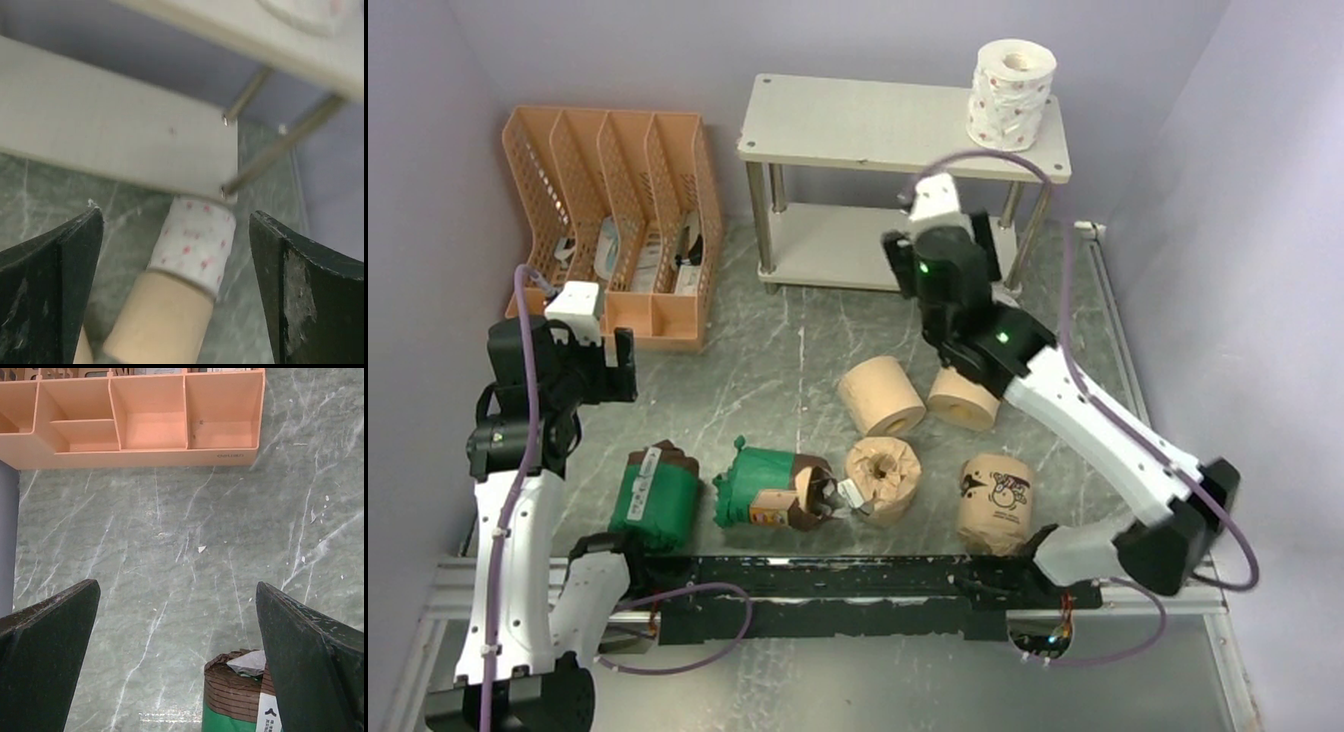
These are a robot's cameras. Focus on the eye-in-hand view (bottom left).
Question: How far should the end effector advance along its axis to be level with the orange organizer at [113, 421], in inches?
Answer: 9.8 inches more.

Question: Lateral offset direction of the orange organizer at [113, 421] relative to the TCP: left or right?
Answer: Left!

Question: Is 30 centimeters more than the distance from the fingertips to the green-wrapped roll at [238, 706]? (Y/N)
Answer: Y

